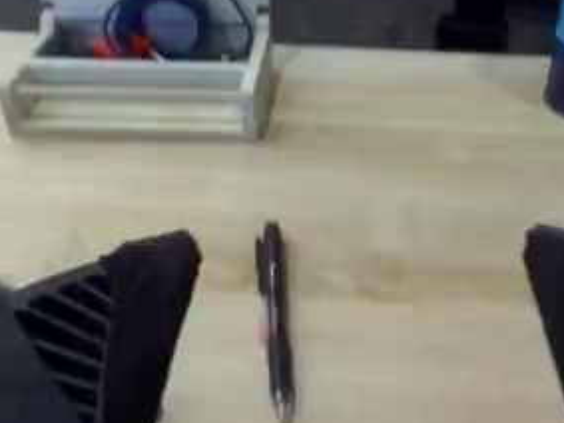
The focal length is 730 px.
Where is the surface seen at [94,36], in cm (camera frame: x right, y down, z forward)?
(-15.1, -14.2, 60.8)

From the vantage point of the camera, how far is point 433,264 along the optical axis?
1.400ft

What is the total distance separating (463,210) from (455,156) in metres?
0.061

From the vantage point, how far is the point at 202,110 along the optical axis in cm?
55.1

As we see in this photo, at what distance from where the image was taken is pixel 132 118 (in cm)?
54.8

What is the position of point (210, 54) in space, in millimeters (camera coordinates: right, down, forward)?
(-57, -126, 592)

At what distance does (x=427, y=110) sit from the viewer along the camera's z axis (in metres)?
0.564

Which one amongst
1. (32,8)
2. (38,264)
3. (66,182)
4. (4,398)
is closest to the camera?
(4,398)

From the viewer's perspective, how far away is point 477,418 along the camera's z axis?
344 mm

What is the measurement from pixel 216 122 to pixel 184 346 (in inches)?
8.03

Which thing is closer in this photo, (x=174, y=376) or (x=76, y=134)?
(x=174, y=376)

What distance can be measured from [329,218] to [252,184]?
0.212 ft

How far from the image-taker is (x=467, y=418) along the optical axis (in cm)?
34.4

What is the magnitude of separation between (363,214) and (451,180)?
0.072 meters

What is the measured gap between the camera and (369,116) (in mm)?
559

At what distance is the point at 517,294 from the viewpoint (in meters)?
0.403

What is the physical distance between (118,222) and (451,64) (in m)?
0.320

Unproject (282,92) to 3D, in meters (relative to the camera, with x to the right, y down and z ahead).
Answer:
(0.001, -0.097, 0.595)

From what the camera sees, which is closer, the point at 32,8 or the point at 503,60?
the point at 503,60

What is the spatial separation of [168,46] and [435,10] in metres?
2.441

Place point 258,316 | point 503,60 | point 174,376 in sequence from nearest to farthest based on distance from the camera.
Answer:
point 174,376, point 258,316, point 503,60

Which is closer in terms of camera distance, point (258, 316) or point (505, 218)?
point (258, 316)

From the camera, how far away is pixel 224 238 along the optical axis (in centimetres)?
45.7
